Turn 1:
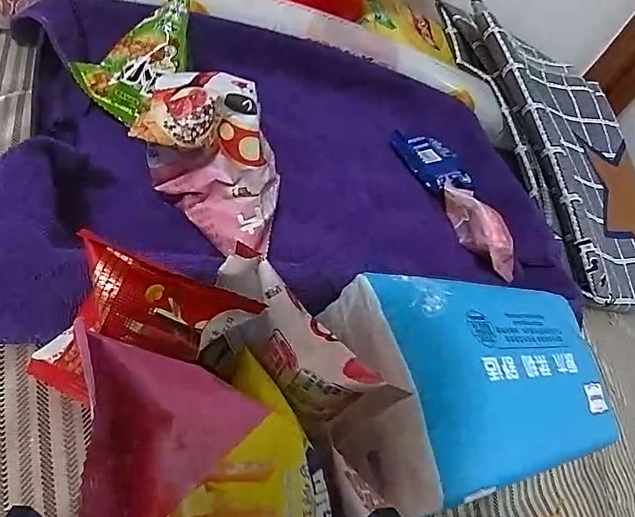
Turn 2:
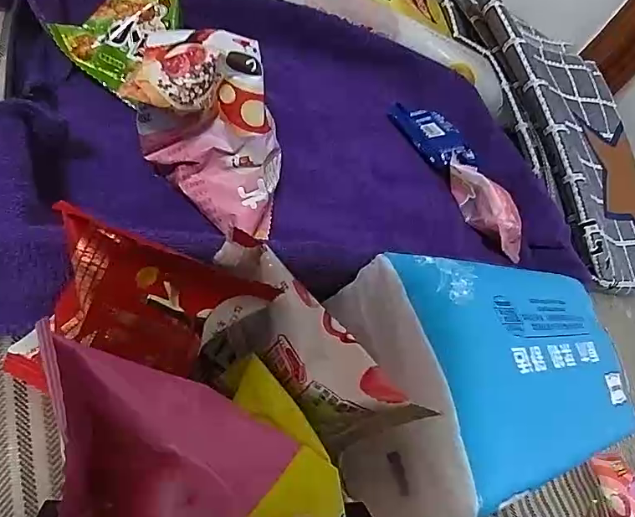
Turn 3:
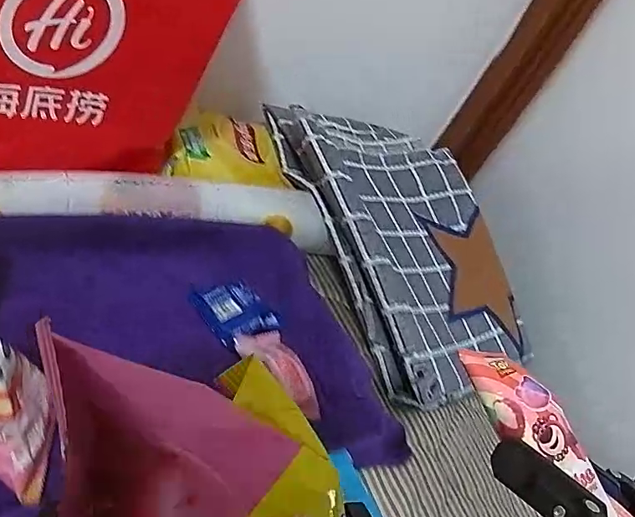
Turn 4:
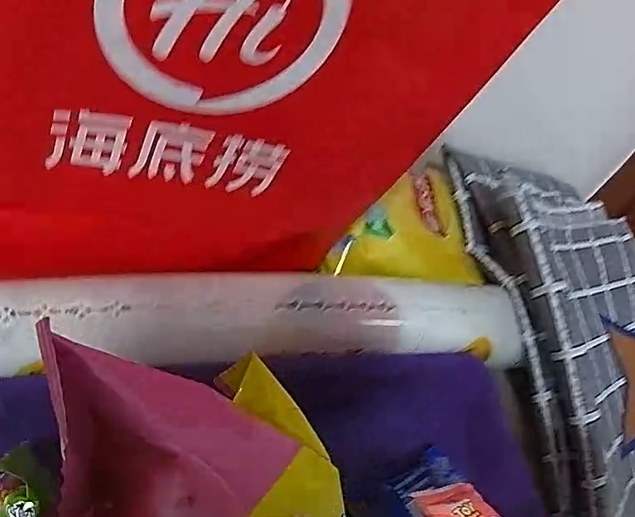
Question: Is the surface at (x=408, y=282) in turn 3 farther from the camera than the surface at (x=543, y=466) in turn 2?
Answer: yep

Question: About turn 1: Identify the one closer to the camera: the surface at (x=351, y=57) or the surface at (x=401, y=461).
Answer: the surface at (x=401, y=461)

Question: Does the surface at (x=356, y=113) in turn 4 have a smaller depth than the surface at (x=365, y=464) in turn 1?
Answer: nope

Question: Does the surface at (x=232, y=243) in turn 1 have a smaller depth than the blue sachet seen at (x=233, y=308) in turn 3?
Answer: yep

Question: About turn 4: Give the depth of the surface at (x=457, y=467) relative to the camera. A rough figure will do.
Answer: 268 mm

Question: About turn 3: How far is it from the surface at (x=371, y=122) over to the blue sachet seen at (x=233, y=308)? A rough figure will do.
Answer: 403 mm

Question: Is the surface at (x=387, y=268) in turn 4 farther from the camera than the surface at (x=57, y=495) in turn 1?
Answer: yep

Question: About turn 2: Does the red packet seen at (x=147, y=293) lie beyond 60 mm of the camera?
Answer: yep

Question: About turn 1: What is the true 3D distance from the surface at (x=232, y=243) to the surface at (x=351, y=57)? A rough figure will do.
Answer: 219 mm

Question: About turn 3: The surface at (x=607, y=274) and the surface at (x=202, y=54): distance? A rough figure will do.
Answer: 541 mm

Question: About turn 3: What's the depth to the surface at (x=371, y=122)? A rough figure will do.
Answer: 678 mm

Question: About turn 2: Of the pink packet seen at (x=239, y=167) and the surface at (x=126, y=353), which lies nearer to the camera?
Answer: the surface at (x=126, y=353)

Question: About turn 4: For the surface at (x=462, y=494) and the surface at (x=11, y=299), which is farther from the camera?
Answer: the surface at (x=462, y=494)

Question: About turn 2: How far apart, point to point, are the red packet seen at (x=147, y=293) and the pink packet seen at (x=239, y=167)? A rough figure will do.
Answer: 86 mm

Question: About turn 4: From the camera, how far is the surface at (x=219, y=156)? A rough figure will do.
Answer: 203 mm

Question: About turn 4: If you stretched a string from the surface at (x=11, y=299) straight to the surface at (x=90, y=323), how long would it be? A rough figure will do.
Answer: 31 mm

